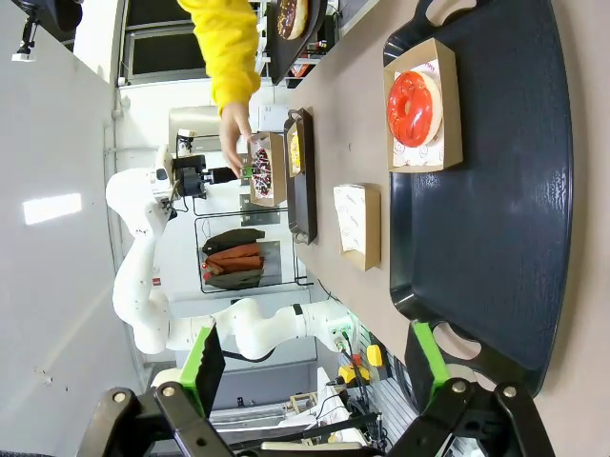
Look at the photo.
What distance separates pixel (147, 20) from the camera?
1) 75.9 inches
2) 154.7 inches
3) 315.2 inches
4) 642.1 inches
2)
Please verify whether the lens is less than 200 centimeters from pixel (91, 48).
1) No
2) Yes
1)
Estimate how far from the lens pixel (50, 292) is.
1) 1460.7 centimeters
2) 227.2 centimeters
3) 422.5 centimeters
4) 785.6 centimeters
2)
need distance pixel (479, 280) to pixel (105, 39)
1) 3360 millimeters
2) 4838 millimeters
2)
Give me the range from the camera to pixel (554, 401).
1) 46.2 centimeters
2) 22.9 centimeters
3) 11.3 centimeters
2)
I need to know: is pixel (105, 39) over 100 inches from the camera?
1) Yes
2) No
1)
